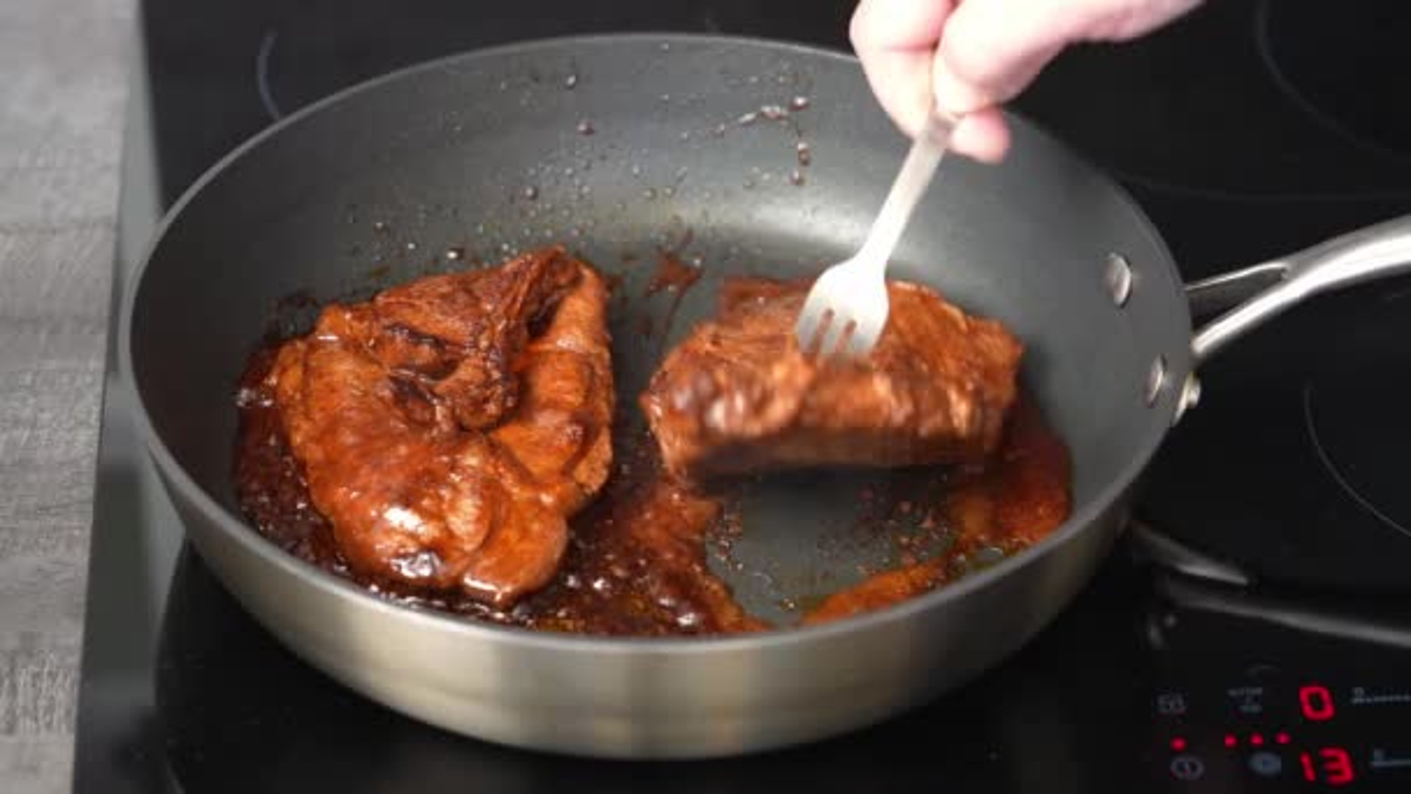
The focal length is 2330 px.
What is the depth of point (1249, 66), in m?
0.799
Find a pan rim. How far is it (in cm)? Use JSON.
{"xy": [620, 644], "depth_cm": 51.8}
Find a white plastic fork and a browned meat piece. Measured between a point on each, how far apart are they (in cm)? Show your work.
White plastic fork: pixel (864, 272), depth ≈ 65.2 cm
Browned meat piece: pixel (831, 405), depth ≈ 63.6 cm
Gap in the image plane ≈ 3.8 cm
Depth gap = 65.2 − 63.6 = 1.6 cm
Straight-line distance = √(gap in the image plane² + depth gap²) = √(3.8² + 1.6²) = 4.1 cm
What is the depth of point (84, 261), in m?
0.762
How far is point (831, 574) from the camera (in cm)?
63.2
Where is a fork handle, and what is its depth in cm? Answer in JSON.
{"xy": [908, 189], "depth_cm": 63.4}
